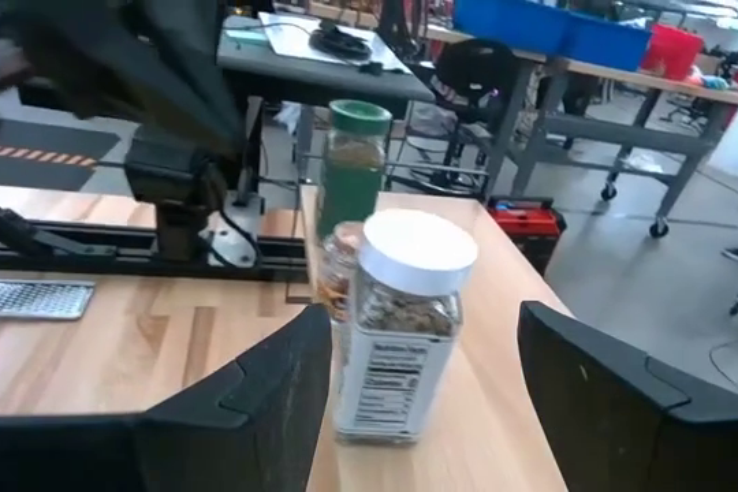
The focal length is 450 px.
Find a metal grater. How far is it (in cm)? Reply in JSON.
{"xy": [26, 299], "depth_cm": 43.5}
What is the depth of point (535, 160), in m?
2.73
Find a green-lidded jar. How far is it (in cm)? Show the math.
Position in the image: (354, 156)
Edge pixels: (322, 167), (382, 175)
Span in pixels = sqrt((382 - 322)^2 + (175 - 167)^2) = 61 px
Actual span: about 4.4 cm
Distance from the camera = focal length * actual span / span in pixels = 450 * 4.4 / 61 = 32.5 cm
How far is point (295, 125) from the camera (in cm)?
275.2
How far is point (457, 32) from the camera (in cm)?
221.4
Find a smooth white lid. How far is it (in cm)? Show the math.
Position in the image: (418, 252)
Edge pixels: (363, 235), (469, 270)
Span in pixels = sqrt((469 - 363)^2 + (270 - 235)^2) = 112 px
Actual span: about 4.2 cm
Distance from the camera = focal length * actual span / span in pixels = 450 * 4.2 / 112 = 16.9 cm
